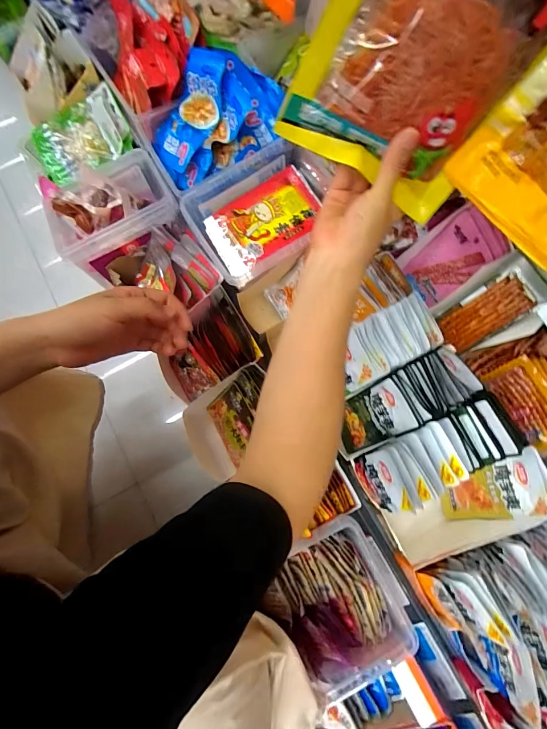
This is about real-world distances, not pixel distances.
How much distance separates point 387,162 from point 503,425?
0.294 meters

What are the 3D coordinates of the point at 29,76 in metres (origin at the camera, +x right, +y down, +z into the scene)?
(-0.472, -0.556, 0.692)

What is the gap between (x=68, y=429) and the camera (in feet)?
1.879

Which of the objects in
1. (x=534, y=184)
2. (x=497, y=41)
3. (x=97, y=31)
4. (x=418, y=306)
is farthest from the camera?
(x=97, y=31)

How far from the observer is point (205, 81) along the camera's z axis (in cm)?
49.3

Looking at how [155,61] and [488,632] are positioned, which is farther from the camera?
[155,61]

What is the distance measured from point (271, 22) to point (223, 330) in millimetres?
506

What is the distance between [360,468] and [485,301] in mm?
271

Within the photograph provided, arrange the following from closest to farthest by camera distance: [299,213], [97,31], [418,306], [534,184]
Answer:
[534,184]
[418,306]
[299,213]
[97,31]

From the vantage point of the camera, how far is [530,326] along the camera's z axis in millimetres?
398

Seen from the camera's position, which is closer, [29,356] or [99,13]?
[29,356]

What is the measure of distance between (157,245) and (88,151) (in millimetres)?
253

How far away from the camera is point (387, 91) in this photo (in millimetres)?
288

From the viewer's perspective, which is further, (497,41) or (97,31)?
(97,31)

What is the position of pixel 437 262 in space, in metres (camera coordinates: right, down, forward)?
(0.226, -0.140, 0.495)

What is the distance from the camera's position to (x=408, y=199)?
356 millimetres

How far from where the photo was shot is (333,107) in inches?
11.93

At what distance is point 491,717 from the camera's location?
379 millimetres

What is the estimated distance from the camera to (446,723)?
15.28 inches

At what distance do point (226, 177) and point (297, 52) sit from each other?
29.3cm

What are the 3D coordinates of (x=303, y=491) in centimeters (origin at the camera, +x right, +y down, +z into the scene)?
(2.3, 9.5, 26.7)

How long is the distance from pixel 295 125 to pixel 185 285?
28.2 cm

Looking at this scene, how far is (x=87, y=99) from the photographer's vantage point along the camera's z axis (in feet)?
2.081
